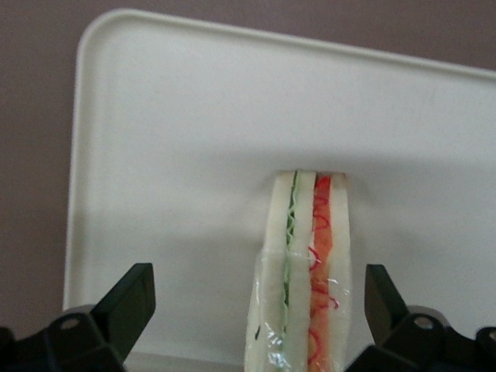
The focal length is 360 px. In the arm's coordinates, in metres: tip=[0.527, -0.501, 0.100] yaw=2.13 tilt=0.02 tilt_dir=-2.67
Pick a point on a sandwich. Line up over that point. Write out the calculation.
Sandwich: at (305, 279)
Spot straight below the gripper: (265, 249)
Offset right in the image ≈ 0.021 m
Offset up in the image ≈ -0.012 m
Image right, in the arm's axes = (cos(yaw), sin(yaw)) = (cos(2.13), sin(2.13)) = (-0.531, 0.848)
Image up, in the arm's axes = (-sin(yaw), cos(yaw)) = (-0.848, -0.531)
Move = offset right × image right + offset up × image up = 0.021 × (-0.531, 0.848) + (-0.012) × (-0.848, -0.531) = (-0.001, 0.024) m
Target = tip + move = (0.527, -0.501) + (-0.001, 0.024) = (0.526, -0.477) m
Length of the move = √((-0.001)² + 0.024²) = 0.024 m
Already lined up (within 0.02 m)? 0.024 ≥ 0.02, so no
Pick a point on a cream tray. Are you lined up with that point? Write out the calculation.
Cream tray: at (176, 113)
Spot straight below the gripper: (265, 249)
Offset right in the image ≈ -0.062 m
Offset up in the image ≈ 0.069 m
Image right, in the arm's axes = (cos(yaw), sin(yaw)) = (cos(2.13), sin(2.13)) = (-0.531, 0.848)
Image up, in the arm's axes = (-sin(yaw), cos(yaw)) = (-0.848, -0.531)
Move = offset right × image right + offset up × image up = -0.062 × (-0.531, 0.848) + 0.069 × (-0.848, -0.531) = (-0.026, -0.089) m
Target = tip + move = (0.527, -0.501) + (-0.026, -0.089) = (0.501, -0.590) m
Length of the move = √((-0.026)² + (-0.089)²) = 0.093 m
Lined up (within 0.02 m)? 0.093 ≥ 0.02, so no
